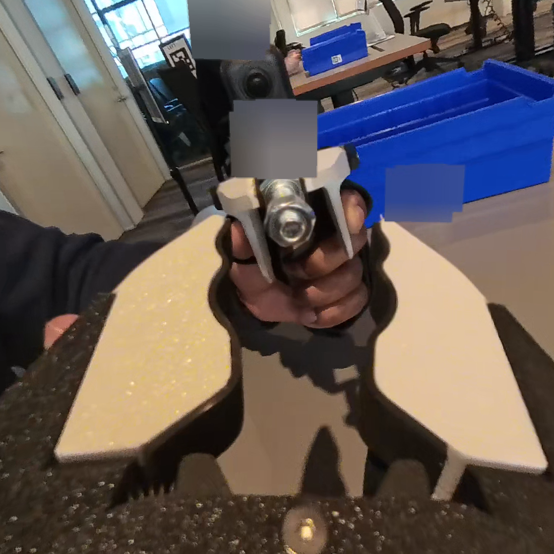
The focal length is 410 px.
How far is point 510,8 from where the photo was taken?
4.235 m

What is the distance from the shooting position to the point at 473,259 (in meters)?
0.358

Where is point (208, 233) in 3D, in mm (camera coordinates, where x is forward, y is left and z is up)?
(115, 19, 13)

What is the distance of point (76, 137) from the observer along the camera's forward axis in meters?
2.953

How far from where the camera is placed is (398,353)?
3.14 inches

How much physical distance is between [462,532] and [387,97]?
1.970ft

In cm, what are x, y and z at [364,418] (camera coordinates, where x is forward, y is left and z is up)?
(7.8, -1.7, -2.6)

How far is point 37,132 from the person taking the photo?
2709 millimetres

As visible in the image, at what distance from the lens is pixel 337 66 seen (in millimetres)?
1703

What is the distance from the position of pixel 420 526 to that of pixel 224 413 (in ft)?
0.116

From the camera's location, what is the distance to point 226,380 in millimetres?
75

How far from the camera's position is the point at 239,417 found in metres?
0.082

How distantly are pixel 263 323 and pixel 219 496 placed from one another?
322 millimetres
